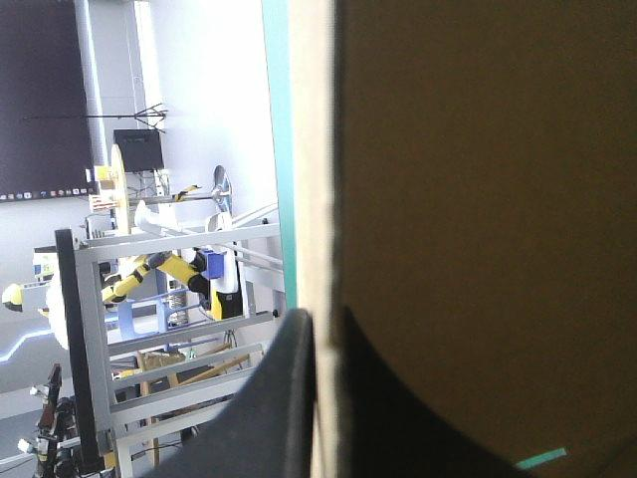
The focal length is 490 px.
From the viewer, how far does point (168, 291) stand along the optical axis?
4.779 metres

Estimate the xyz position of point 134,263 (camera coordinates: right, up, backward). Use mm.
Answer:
(-1288, -352, -3545)

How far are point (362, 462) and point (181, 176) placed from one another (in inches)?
205.07

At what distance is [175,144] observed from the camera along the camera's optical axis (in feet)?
16.785

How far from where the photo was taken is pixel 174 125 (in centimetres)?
508.8

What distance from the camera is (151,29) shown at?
17.548 ft

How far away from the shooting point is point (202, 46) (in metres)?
4.064

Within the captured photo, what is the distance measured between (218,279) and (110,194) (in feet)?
4.743

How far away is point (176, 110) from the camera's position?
502.9cm

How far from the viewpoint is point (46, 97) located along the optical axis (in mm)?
4937

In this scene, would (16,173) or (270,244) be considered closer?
(270,244)

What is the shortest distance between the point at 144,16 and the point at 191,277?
3.337m

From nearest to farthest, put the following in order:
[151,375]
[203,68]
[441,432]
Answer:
1. [441,432]
2. [151,375]
3. [203,68]

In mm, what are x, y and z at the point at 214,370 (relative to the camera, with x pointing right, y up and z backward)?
(-653, -1025, -3231)

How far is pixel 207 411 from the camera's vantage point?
76.60 inches

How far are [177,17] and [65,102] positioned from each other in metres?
1.485

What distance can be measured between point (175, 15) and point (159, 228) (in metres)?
3.070

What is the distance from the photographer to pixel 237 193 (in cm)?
376.2

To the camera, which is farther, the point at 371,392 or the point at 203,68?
the point at 203,68

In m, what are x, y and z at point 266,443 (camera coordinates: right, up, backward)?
(-0.006, -0.030, -0.066)

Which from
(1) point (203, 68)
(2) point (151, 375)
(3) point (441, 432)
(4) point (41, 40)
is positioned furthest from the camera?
(4) point (41, 40)

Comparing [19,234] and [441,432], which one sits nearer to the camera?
[441,432]

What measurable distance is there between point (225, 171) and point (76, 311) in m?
2.419
